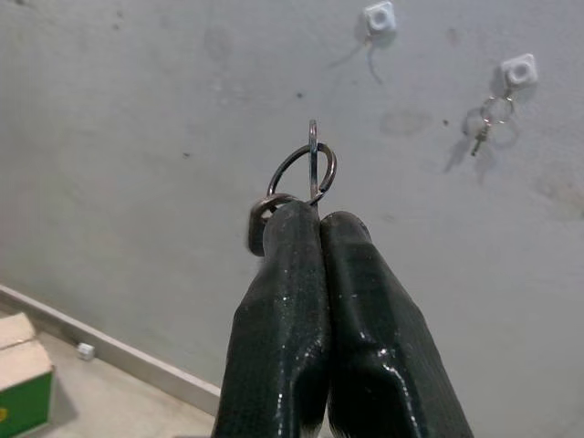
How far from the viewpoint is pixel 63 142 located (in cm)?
82.1

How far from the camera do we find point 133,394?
2.998ft

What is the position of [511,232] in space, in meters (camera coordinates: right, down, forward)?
(0.359, 0.027, 0.597)

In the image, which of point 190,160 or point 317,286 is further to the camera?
point 190,160

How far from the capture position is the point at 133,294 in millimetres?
871

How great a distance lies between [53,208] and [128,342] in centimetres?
37.4

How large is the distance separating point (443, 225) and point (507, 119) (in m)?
0.189

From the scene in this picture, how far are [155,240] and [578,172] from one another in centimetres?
78.1

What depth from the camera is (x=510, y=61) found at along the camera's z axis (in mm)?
519

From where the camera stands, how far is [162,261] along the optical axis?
82.0cm

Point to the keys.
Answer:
(306, 174)

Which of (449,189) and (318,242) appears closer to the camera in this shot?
(318,242)

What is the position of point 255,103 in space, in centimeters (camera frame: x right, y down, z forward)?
(-6.2, -19.4, 64.0)

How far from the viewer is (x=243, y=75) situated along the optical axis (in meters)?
0.631

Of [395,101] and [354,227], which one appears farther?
[395,101]

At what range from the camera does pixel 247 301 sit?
0.065m

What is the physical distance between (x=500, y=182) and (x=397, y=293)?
23.67 inches

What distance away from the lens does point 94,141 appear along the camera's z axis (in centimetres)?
80.4
